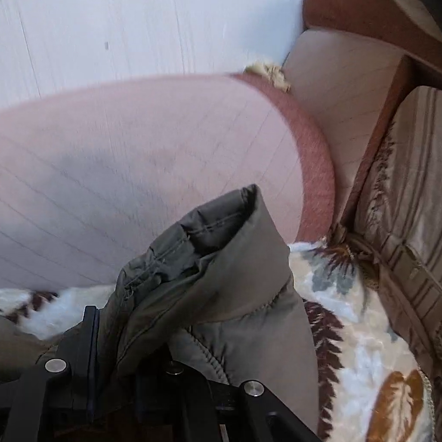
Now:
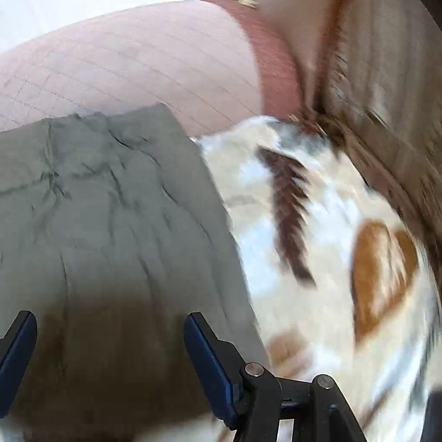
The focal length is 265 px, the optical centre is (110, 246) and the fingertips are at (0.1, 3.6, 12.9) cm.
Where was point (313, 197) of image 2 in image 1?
[344, 358]
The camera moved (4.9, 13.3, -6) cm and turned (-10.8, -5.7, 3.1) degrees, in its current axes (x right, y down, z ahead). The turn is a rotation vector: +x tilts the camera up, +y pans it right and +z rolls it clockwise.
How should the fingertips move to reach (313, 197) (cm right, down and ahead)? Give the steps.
Match in image 1: (344, 358)
Lens distortion: too large to triangulate
Depth by eye ≈ 23.3 cm
Right of the camera ≈ 23.1 cm
Down from the camera ≈ -5.6 cm
From the fingertips = (right, down, depth) - fingertips = (23.1, -5.6, 23.3) - (0.1, 3.6, 12.9) = (23.0, -9.2, 10.4) cm
Would closing now pinch that exact spot? no
